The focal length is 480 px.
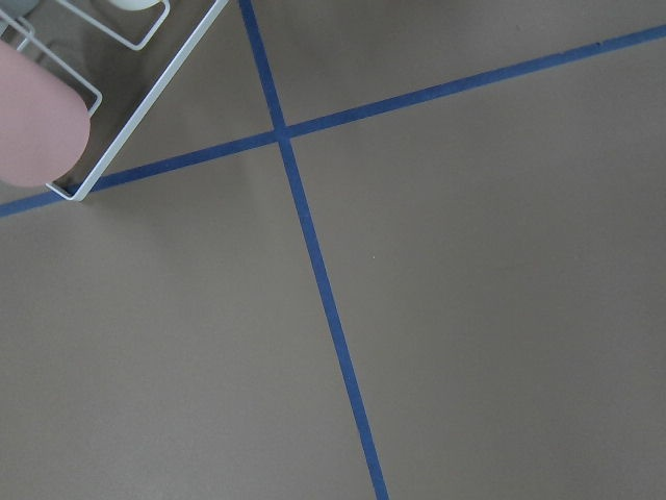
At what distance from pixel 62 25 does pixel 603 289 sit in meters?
0.51

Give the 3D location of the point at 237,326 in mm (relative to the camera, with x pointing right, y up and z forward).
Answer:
(-85, -66, 432)

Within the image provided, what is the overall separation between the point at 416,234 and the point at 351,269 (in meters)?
0.07

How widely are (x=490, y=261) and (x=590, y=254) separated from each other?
8.5 centimetres

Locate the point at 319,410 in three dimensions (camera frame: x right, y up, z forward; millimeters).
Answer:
(-12, -139, 425)

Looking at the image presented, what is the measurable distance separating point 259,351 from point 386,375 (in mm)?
115

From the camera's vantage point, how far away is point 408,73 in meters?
0.43

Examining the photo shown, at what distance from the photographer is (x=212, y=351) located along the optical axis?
1.423ft

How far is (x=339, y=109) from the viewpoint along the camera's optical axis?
0.43 m

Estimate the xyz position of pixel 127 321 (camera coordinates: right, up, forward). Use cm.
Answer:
(-18.5, -6.2, 43.6)

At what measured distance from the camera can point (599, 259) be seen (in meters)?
0.42

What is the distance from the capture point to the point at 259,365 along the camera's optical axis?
0.43 metres

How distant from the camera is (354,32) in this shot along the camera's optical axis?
43.4cm

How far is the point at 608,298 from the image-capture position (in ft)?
1.36

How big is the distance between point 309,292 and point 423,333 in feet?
0.35

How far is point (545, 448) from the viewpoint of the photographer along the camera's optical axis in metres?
0.41

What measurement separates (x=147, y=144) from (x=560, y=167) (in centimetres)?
36.2

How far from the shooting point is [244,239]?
430 mm
